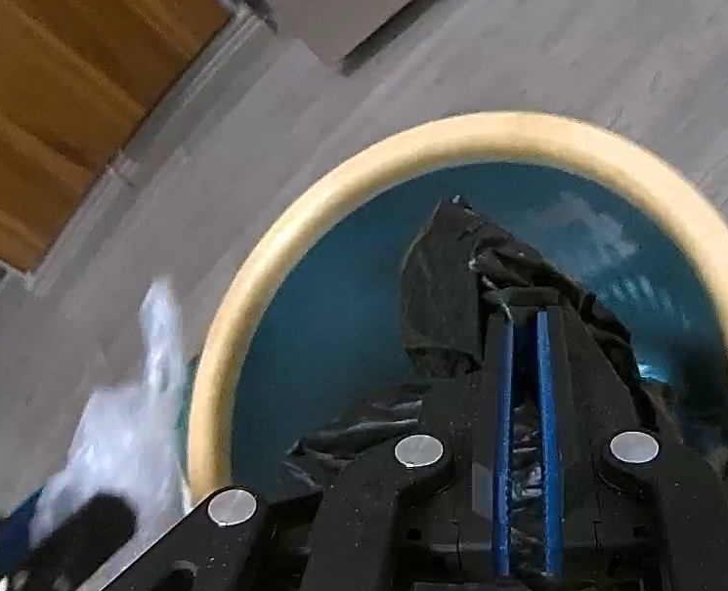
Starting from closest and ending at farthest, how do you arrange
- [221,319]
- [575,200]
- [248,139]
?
[575,200]
[221,319]
[248,139]

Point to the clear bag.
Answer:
(124, 438)

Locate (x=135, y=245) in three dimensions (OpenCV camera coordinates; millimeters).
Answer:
(-380, -65, 940)

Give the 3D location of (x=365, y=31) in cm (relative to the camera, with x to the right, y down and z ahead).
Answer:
(-0.8, -33.0, 71.5)

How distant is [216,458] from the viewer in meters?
0.280

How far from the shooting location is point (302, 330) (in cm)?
32.1

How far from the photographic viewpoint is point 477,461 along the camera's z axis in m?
0.082

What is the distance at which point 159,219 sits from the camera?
0.922 m

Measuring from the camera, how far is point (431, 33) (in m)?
0.701

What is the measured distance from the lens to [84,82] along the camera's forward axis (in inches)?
32.37

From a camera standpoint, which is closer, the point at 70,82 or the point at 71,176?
the point at 70,82

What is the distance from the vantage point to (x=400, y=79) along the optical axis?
70.4cm

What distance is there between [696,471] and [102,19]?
92.8 centimetres

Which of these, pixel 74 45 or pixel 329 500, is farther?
pixel 74 45

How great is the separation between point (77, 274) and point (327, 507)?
109.0cm

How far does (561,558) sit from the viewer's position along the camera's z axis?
6.7 cm

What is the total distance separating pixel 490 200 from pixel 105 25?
2.495 feet

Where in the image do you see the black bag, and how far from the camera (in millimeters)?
[460, 282], 132 millimeters

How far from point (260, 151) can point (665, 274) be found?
0.684 metres
